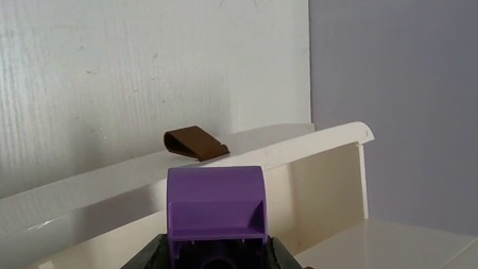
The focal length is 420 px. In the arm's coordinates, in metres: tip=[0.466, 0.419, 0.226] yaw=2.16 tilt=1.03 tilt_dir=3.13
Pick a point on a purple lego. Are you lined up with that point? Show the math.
Purple lego: at (216, 204)
Where the gripper would land if it went straight down: (218, 243)
Error right in the picture: about -0.010 m
Error up in the picture: about 0.016 m
Picture right, in the arm's axes = (cos(yaw), sin(yaw)) = (cos(2.16), sin(2.16)) = (-0.556, 0.831)
Picture up, in the arm's axes = (-sin(yaw), cos(yaw)) = (-0.831, -0.556)
Move = error right * picture right + error up * picture up = -0.010 * (-0.556, 0.831) + 0.016 * (-0.831, -0.556) = (-0.008, -0.017) m
Goal = tip + move = (0.466, 0.419) + (-0.008, -0.017) = (0.458, 0.402) m
Length of the move = sqrt((-0.008)^2 + (-0.017)^2) = 0.019 m
Lined up (within 0.02 m)? 0.019 < 0.02, so yes
